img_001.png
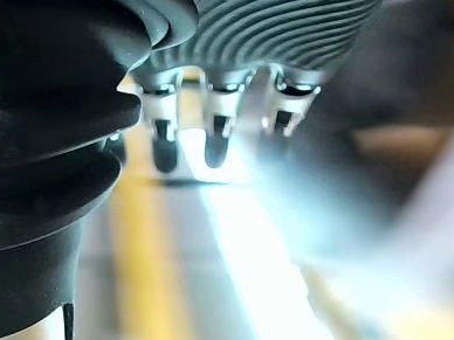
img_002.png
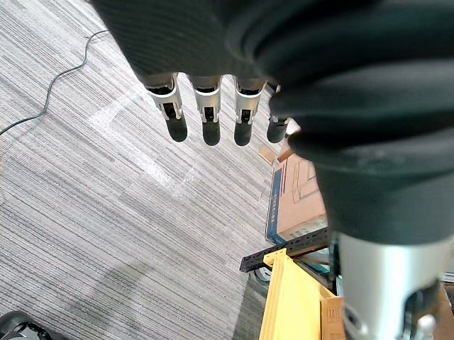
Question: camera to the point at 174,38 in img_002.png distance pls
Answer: ~2.6 inches

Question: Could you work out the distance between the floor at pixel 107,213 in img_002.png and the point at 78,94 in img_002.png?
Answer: ~16.5 inches

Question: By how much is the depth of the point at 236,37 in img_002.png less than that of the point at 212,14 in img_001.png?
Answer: 1.3 inches

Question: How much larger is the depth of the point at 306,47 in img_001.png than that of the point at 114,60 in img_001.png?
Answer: ~2.0 inches

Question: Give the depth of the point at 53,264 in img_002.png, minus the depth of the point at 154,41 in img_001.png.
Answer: 16.0 inches

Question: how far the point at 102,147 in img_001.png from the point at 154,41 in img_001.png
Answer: ~1.0 inches

